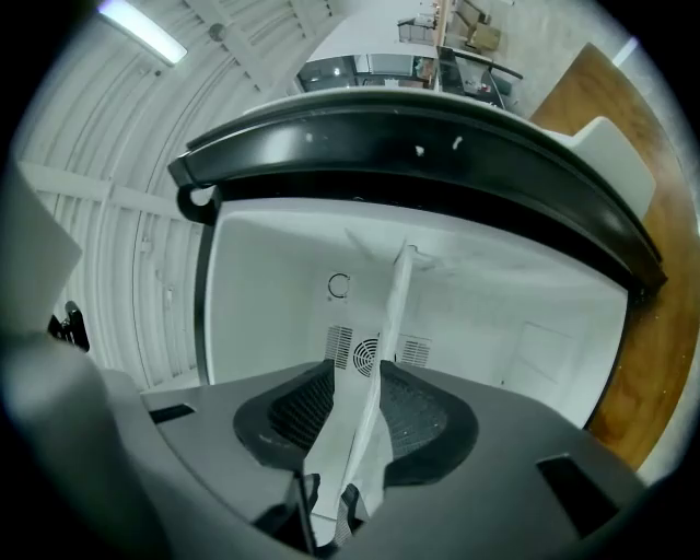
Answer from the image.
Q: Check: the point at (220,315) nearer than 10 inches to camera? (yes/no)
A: Yes
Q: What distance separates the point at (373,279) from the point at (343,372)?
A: Looks like 7.2 inches.
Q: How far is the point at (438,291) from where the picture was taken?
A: Roughly 10.3 inches.
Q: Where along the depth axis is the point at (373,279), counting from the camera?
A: About 11.0 inches from the camera.
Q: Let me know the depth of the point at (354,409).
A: 11.0 inches or so.
